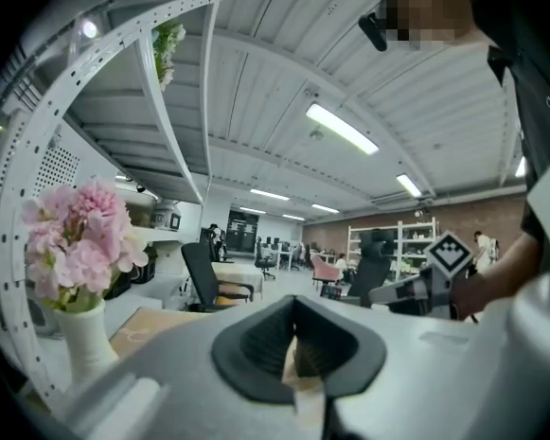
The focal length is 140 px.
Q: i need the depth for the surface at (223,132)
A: around 2.43 metres
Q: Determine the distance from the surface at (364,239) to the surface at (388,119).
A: around 3.58 metres
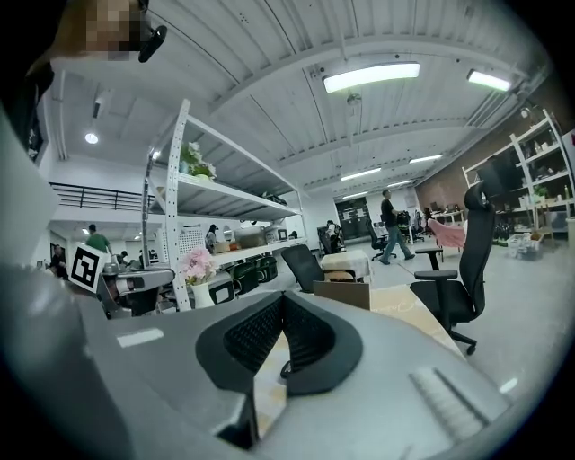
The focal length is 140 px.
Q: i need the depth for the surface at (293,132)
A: around 2.22 metres
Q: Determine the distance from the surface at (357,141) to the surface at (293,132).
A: around 1.35 metres
